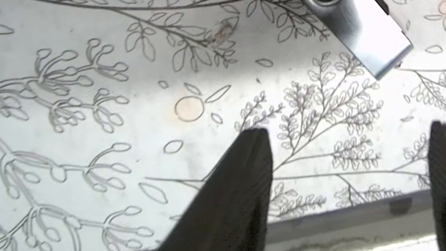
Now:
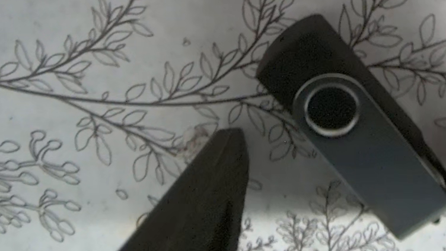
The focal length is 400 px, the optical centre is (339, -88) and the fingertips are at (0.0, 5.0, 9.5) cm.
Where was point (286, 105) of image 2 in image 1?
out of view
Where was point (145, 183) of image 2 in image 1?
[182, 72]
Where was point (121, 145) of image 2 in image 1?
[163, 43]
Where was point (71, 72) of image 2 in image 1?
out of view
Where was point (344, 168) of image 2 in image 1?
[336, 32]
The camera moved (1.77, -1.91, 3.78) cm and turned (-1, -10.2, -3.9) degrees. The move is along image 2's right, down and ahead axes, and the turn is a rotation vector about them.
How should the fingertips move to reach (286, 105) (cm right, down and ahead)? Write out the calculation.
Match in image 1: out of view, so can't triangulate
Depth ~ 8.5 cm
Right of the camera ~ -1.1 cm
Down from the camera ~ 3.8 cm
Offset = (right, down, depth) - fingertips = (-1.1, 3.8, 8.5) - (0.0, 5.0, 9.5) = (-1.1, -1.2, -1.0) cm
Is that point where the fingertips would close? maybe
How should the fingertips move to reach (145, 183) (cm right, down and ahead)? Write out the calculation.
Match in image 1: (182, 72)
Lens distortion: small
Without the rotation = (182, 72) rotated by (1, 10.2, 3.9) degrees = (251, 48)
Disparity in y = 48 - 183 = -135 px
Pixels from centre = 48 - (-88) = 136 px
Depth = (focal length * move down - pixels from centre * move ahead) / disparity = (400 * (-1.91) - 136 * 3.78) / (-135) = (-764 - 514.08) / (-135) = -1278.08 / (-135) = 9.5 cm
Right of the camera ~ -4.6 cm
Down from the camera ~ 6.0 cm
Offset = (right, down, depth) - fingertips = (-4.6, 6.0, 9.5) - (0.0, 5.0, 9.5) = (-4.6, 1.0, 0.0) cm
Is that point where the fingertips would close? maybe
